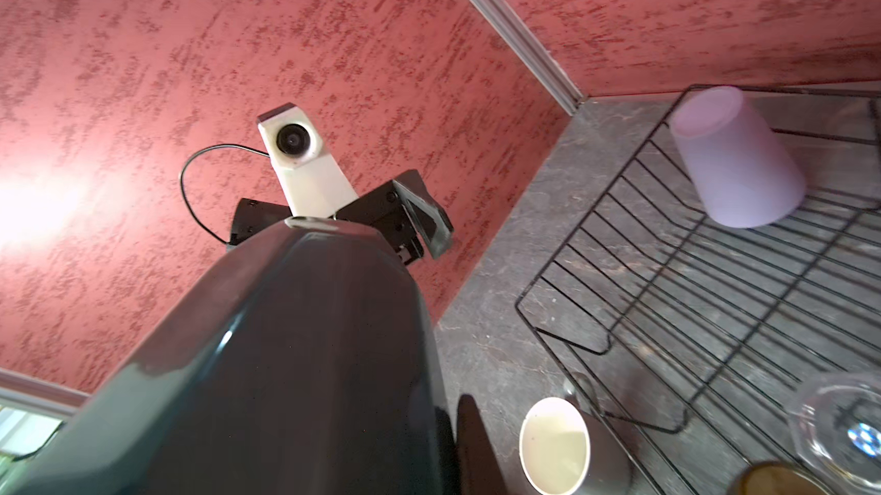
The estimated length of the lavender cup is 15 centimetres.
